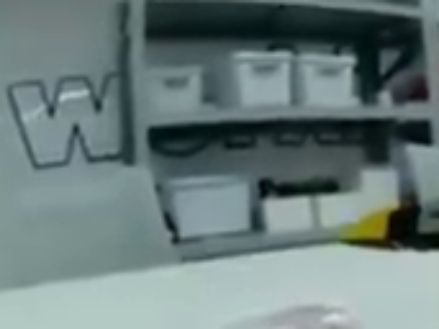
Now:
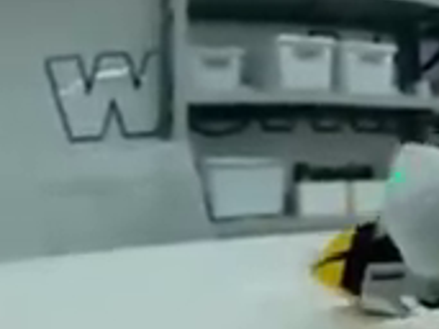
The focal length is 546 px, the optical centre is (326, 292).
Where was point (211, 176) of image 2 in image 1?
[174, 197]
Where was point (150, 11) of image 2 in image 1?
[109, 33]
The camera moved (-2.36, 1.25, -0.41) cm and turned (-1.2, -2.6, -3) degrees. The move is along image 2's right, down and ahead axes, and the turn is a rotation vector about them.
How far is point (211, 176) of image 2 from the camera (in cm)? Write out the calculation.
In image 1: (174, 197)
Lens distortion: too large to triangulate
Depth by eye ~ 243.2 cm
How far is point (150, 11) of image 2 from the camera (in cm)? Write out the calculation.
In image 1: (109, 33)
Lens distortion: too large to triangulate
Depth by eye ~ 252.1 cm
